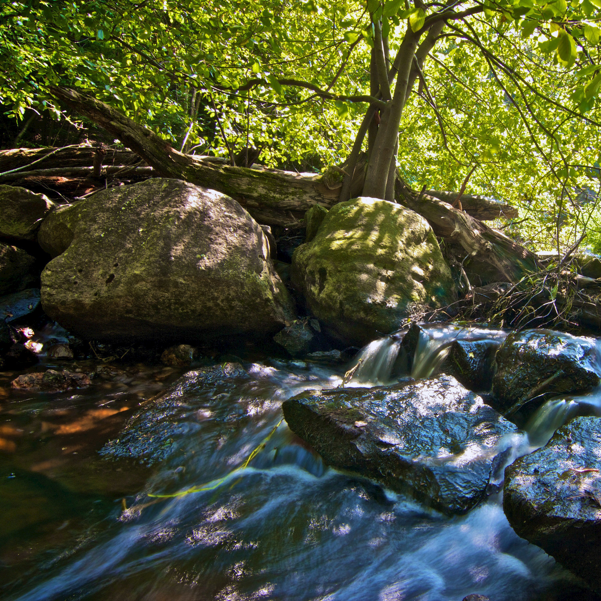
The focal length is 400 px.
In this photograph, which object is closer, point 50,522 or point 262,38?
point 50,522

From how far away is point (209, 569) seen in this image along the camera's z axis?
2.16 m

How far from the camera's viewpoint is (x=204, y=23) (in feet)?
18.1

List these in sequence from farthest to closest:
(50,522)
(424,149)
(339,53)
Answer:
1. (424,149)
2. (339,53)
3. (50,522)

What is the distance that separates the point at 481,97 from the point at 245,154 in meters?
4.71

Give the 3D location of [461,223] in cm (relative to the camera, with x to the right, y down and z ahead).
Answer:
(284, -136, 705)

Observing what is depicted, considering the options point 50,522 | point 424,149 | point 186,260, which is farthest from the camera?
point 424,149

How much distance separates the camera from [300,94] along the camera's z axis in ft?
27.4

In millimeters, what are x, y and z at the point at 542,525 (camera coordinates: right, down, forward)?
(1182, 1098, 1945)

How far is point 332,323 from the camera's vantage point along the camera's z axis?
5.28 metres

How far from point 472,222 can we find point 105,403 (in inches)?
256

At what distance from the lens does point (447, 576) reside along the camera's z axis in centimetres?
219

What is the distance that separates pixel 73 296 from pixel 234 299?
1814mm

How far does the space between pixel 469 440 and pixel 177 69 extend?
5.61 metres

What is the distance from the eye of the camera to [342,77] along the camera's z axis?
321 inches

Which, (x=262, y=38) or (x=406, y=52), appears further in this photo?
(x=406, y=52)

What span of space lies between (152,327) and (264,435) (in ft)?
7.31

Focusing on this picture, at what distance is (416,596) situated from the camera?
2.06 m

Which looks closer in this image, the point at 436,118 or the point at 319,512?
the point at 319,512

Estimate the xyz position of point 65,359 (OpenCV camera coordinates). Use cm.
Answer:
(-282, 72, 479)

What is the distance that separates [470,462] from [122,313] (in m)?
3.86

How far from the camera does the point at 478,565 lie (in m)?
2.24

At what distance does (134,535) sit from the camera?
7.93ft
